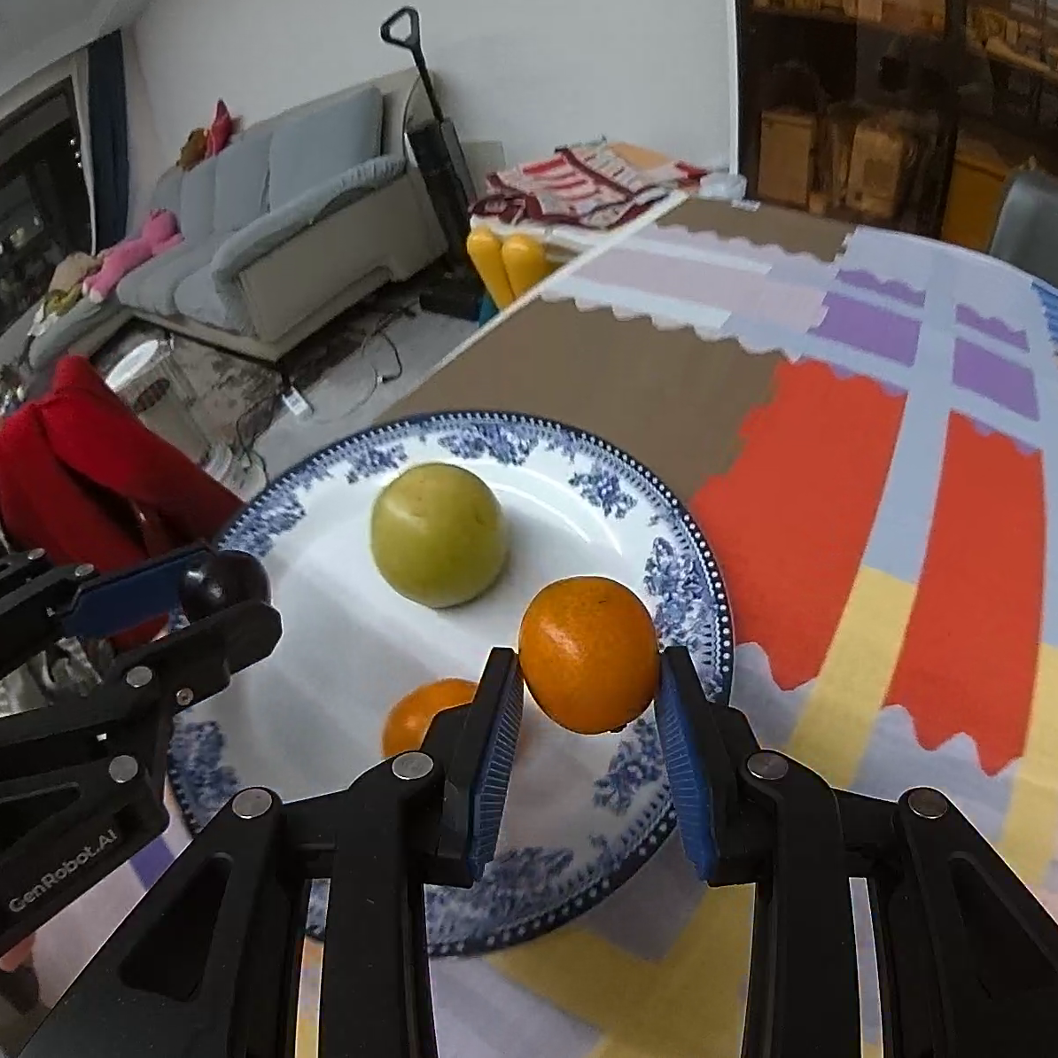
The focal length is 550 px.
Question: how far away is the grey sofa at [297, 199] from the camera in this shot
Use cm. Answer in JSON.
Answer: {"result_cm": 126}

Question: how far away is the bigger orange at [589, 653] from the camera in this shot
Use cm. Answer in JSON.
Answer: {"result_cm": 10}

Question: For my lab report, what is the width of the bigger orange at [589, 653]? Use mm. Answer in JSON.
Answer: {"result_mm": 28}

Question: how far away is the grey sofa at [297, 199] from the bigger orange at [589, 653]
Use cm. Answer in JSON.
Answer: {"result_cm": 175}

